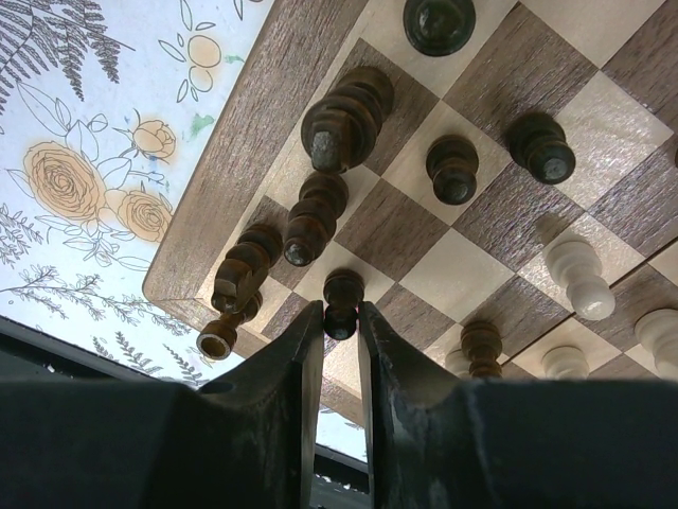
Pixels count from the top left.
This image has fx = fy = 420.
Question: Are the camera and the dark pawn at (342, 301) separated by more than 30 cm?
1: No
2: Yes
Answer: 1

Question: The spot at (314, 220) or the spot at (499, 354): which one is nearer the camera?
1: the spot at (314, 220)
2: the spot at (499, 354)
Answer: 1

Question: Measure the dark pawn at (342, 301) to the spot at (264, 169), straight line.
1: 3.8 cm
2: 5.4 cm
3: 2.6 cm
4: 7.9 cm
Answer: 2

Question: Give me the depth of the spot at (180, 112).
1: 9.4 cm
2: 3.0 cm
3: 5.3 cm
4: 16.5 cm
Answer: 4

